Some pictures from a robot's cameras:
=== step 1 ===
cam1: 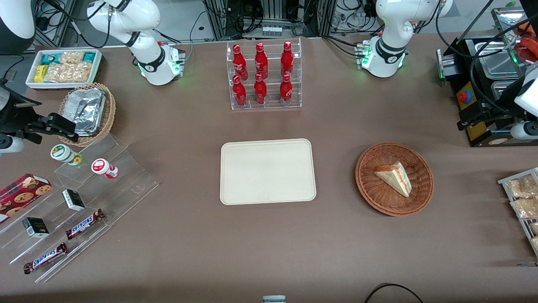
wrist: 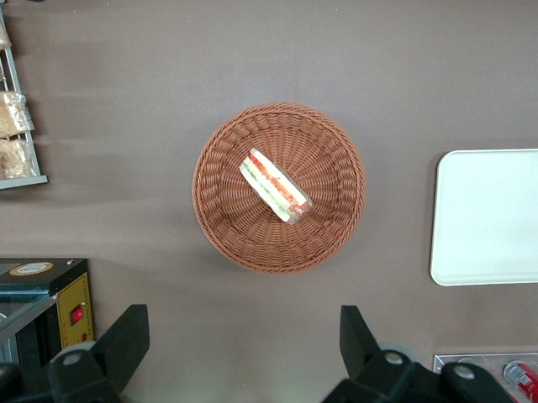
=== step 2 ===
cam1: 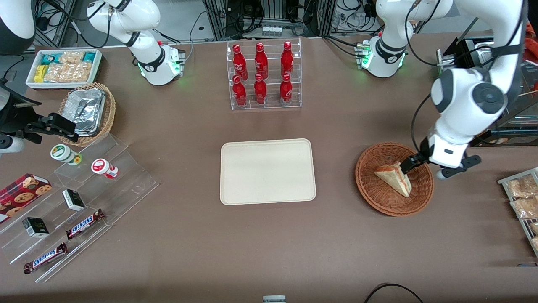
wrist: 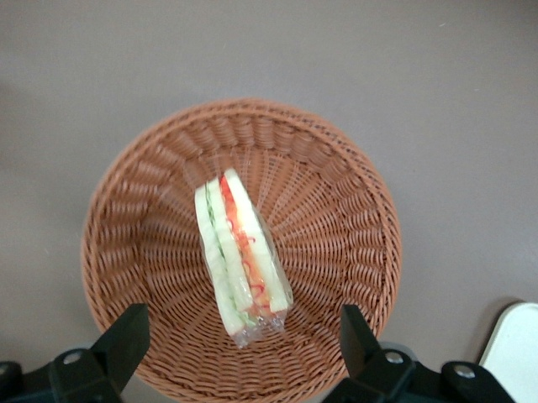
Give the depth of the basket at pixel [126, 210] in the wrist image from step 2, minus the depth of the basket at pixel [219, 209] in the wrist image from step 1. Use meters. -0.28 m
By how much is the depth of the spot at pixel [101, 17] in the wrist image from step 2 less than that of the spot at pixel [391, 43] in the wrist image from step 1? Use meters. 0.24 m
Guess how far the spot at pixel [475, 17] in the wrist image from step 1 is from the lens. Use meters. 0.56 m
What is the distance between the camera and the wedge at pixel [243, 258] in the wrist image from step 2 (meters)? 0.25 m
